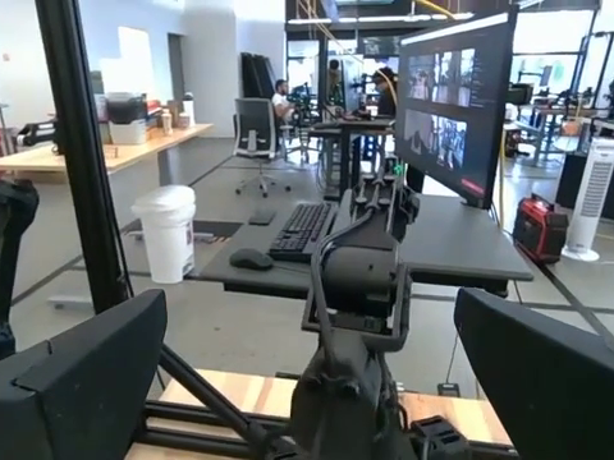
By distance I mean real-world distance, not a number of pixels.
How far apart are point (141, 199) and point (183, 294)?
2.276 ft

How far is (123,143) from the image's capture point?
249.4 cm

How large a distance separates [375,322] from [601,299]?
311.4 centimetres

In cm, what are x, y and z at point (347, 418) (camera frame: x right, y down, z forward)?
(2.6, 12.5, 27.4)

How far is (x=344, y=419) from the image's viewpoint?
10.80 inches

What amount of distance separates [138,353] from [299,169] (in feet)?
16.90

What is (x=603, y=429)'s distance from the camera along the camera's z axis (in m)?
0.07

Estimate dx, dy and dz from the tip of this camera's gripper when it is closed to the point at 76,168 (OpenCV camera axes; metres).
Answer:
(-0.256, -0.087, 0.323)

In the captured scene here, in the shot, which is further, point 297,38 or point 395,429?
point 297,38

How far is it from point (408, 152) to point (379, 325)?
3.229 ft

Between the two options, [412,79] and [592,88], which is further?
[592,88]

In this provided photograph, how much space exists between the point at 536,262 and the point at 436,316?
129.3 centimetres

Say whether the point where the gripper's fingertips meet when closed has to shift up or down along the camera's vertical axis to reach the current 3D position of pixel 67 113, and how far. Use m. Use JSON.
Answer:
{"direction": "up", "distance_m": 0.139}

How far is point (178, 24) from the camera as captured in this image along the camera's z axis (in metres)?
4.92

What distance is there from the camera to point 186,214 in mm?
2760

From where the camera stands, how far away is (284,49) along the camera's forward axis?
15.949 ft

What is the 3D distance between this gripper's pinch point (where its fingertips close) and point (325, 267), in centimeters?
23.8

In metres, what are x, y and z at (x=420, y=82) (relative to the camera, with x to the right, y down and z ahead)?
(0.303, -0.399, 1.137)

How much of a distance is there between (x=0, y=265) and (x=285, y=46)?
4.76 meters

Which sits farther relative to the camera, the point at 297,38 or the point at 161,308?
the point at 297,38

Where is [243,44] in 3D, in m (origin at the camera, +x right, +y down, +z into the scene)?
(-0.761, -2.215, 4.863)

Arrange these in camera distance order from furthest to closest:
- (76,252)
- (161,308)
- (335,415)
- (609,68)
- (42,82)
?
(609,68) → (42,82) → (76,252) → (335,415) → (161,308)

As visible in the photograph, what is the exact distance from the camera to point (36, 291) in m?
2.52

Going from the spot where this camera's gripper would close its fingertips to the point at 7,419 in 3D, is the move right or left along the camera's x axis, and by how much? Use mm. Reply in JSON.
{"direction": "left", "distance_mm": 41}

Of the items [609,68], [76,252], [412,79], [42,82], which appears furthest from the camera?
[609,68]

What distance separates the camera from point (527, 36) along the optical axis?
4.74m

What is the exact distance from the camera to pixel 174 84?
498.1 cm
